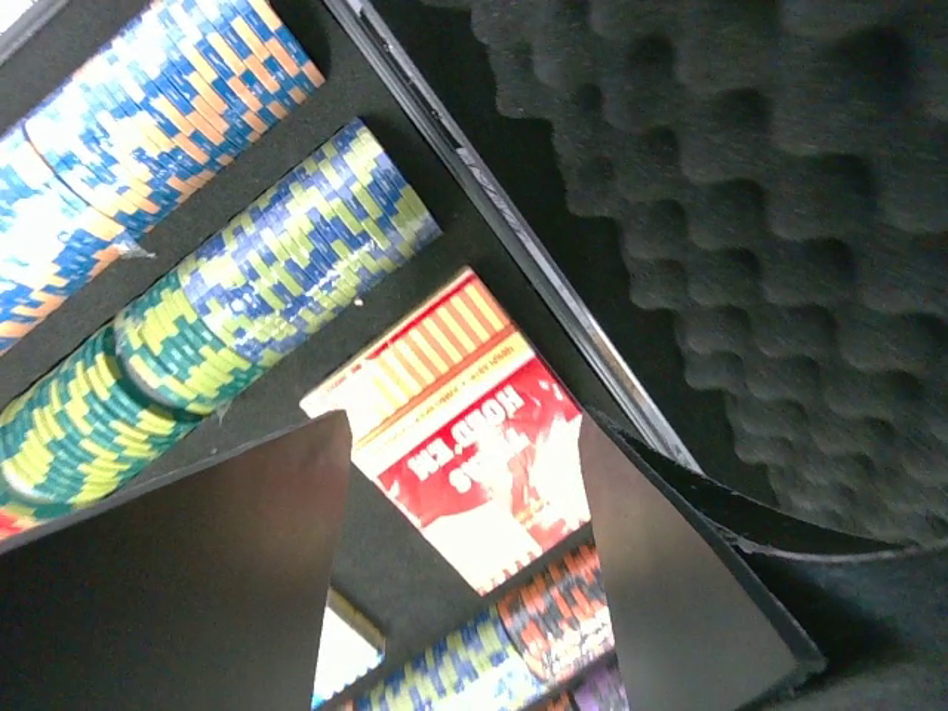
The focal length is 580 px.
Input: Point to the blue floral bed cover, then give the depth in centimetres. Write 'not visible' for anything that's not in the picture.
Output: not visible
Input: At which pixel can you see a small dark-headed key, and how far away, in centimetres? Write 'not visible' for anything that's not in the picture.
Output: not visible
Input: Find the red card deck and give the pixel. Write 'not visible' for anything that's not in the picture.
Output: (491, 476)
